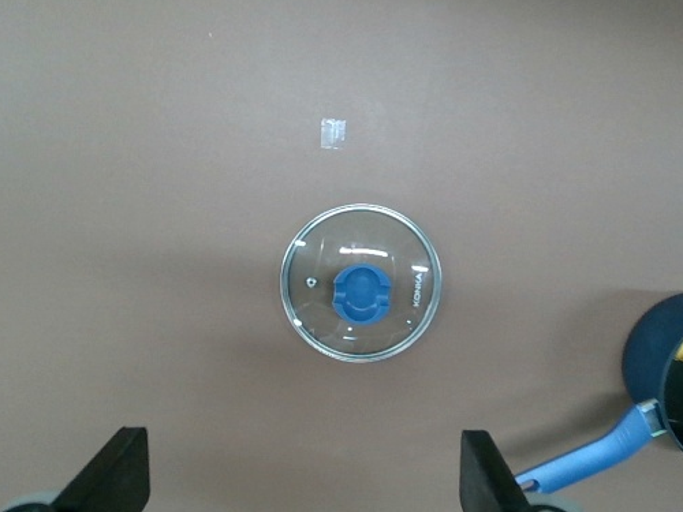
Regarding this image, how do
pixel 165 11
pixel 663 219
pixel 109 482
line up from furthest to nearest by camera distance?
pixel 663 219 > pixel 165 11 > pixel 109 482

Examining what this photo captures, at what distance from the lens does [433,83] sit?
54.4 cm

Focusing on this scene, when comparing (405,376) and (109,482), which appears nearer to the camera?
(109,482)

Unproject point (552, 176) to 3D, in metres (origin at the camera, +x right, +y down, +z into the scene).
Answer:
(0.224, -0.084, 0.559)

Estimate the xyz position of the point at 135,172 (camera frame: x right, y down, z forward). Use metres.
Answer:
(-0.217, -0.088, 0.555)

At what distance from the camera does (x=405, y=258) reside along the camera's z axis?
571 mm

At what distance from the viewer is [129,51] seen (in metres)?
0.536

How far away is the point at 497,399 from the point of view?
1.952 feet

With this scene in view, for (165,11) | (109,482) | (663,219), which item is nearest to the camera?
(109,482)

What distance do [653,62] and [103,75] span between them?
1.883ft

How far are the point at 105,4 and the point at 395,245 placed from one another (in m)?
0.389

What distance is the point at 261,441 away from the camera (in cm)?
60.0

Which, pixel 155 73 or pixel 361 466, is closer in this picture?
pixel 155 73

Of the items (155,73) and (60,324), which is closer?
(155,73)

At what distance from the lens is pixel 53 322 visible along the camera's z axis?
0.578 m

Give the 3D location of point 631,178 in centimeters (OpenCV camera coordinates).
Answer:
(31.0, -8.3, 56.0)

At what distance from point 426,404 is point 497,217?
0.221 m

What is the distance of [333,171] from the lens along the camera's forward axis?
1.826 ft

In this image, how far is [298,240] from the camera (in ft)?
1.857

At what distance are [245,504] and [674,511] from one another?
0.495m

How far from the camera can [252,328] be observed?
581 millimetres

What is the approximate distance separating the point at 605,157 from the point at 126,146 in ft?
1.664

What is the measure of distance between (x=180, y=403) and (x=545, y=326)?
0.412m
